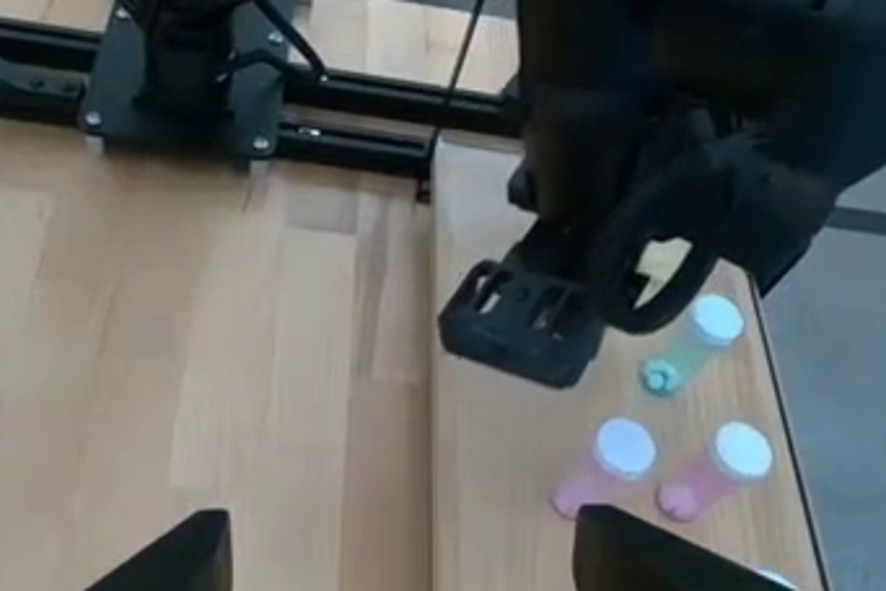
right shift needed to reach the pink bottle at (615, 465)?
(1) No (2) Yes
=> 2
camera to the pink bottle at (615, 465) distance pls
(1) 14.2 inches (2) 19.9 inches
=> 1
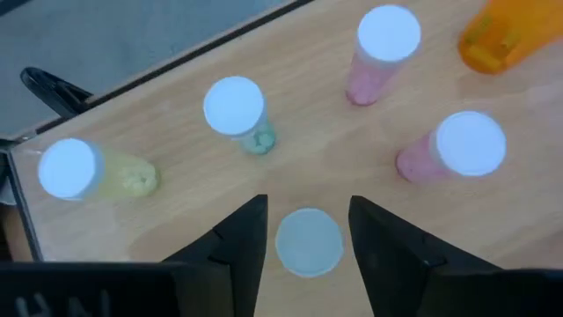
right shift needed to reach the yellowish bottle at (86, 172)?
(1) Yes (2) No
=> 2
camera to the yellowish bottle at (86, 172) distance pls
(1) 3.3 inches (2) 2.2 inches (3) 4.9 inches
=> 3
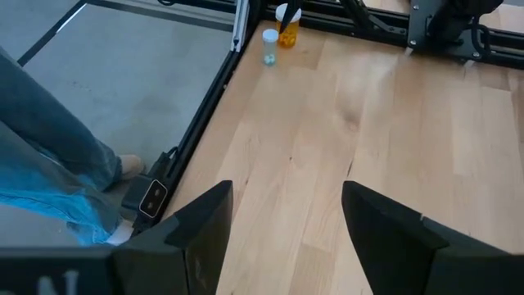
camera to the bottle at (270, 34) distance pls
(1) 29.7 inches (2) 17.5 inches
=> 2
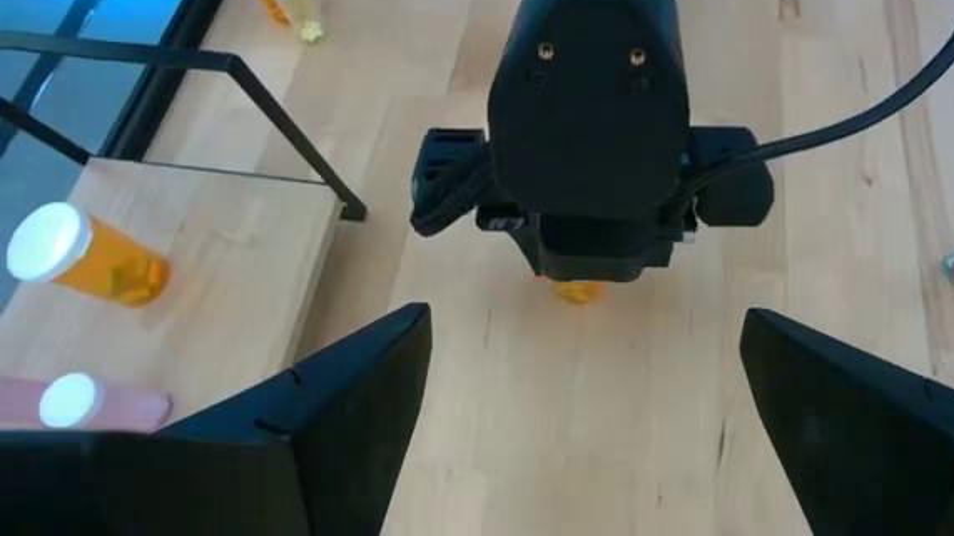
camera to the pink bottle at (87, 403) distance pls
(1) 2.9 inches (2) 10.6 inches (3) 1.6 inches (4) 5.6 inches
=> 2
